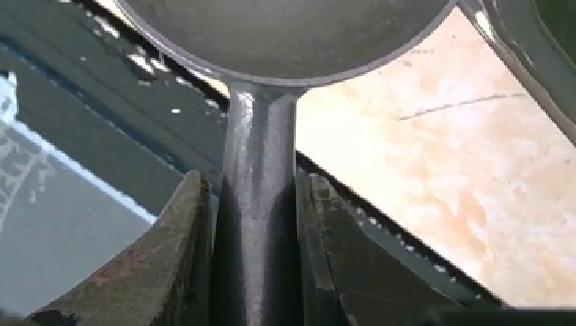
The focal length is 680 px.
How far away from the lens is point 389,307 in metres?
0.079

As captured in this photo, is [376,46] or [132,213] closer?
[376,46]

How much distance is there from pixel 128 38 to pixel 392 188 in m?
0.178

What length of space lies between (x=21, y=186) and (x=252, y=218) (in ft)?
1.404

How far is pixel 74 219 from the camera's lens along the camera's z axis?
0.512 metres

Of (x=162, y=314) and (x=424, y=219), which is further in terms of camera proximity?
(x=424, y=219)

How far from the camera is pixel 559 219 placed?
1.265 ft

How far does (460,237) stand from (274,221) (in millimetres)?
315

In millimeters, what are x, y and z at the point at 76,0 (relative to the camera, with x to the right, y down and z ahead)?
(-122, -93, 384)

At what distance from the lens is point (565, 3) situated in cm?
28.8

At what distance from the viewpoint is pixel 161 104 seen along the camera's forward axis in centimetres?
41.5

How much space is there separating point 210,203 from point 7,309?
56.5cm

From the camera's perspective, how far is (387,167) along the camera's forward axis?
0.398 metres

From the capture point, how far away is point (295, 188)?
0.128m

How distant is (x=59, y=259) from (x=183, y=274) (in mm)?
491

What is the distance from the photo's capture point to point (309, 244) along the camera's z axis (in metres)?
0.108

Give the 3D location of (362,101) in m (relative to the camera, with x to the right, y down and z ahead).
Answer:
(0.041, -0.034, 0.372)

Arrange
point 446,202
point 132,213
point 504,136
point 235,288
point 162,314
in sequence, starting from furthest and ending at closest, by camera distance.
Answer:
point 132,213
point 446,202
point 504,136
point 235,288
point 162,314

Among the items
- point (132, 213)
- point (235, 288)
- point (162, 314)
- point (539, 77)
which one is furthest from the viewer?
point (132, 213)

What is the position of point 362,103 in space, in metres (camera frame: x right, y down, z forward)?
(0.041, -0.033, 0.373)

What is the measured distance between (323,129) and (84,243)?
23.6 cm

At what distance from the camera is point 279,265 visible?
12.2cm
